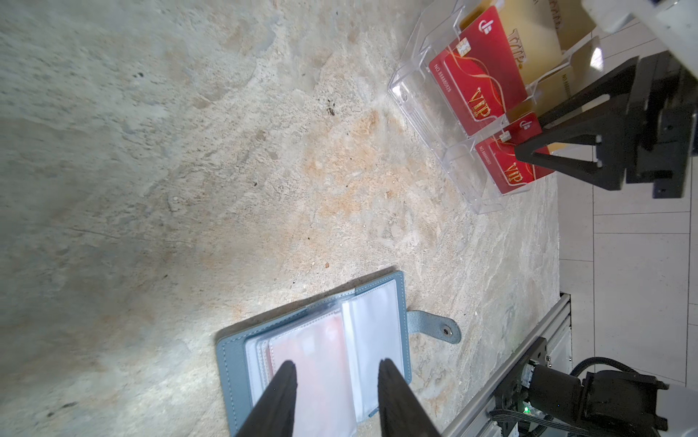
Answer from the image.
Input: Suppose the red plastic VIP card seen at column 473, row 69 stays put and the gripper edges right from the camera's view. Does the gap between them shrink?
Output: yes
Input: Would shoving the red plastic VIP card seen at column 473, row 69 rightward bring it closer to the middle of the picture?
Output: no
